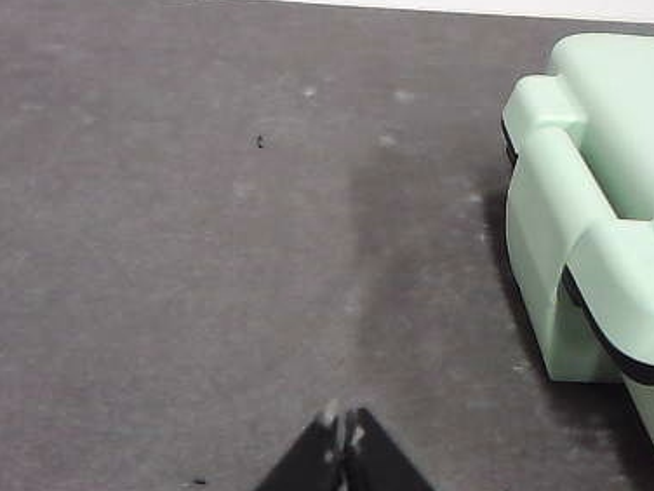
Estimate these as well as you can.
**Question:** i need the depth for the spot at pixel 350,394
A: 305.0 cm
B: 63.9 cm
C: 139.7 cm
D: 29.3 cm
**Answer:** D

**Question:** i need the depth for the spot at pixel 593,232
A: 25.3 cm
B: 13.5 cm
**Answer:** A

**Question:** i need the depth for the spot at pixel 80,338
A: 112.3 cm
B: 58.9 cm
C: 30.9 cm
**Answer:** C

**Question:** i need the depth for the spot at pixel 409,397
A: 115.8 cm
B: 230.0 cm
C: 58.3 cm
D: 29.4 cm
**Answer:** D

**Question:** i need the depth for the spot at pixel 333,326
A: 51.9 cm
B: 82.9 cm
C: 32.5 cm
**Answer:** C

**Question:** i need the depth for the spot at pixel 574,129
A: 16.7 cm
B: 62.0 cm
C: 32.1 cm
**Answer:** C

